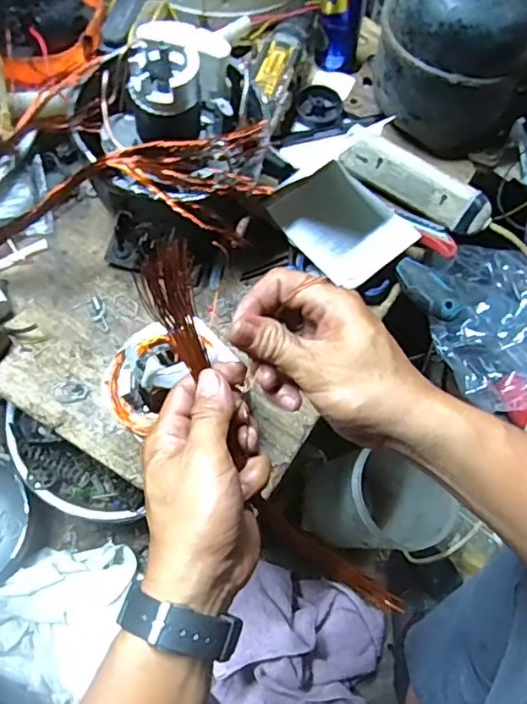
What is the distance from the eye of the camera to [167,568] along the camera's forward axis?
0.981ft

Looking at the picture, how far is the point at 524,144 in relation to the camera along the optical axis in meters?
0.842

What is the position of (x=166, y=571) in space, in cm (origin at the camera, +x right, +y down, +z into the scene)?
(-5.3, 12.0, 29.9)

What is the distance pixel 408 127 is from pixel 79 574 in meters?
0.692

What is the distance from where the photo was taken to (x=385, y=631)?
0.749 meters

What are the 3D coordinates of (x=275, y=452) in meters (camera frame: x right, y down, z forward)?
(0.011, 0.097, 0.538)

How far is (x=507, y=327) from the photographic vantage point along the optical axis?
2.322 ft

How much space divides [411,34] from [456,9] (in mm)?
43

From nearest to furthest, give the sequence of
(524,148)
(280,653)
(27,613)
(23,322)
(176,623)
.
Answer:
(176,623) < (23,322) < (280,653) < (27,613) < (524,148)

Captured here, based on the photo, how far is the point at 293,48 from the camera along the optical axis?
0.676 metres

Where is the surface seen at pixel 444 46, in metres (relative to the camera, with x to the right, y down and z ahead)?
(0.171, -0.286, 0.563)

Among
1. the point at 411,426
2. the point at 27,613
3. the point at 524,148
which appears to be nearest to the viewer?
the point at 411,426

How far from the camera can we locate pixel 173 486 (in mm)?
308

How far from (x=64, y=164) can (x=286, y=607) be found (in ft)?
1.938

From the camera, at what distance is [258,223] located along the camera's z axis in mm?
614

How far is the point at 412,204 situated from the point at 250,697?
2.089 feet

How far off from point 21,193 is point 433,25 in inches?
17.29

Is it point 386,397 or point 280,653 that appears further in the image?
point 280,653

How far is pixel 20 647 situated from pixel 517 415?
0.714 m

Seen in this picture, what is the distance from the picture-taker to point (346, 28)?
2.229 ft

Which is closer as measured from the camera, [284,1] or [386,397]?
[386,397]

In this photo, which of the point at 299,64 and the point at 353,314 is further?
the point at 299,64

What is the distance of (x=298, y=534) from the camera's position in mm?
804
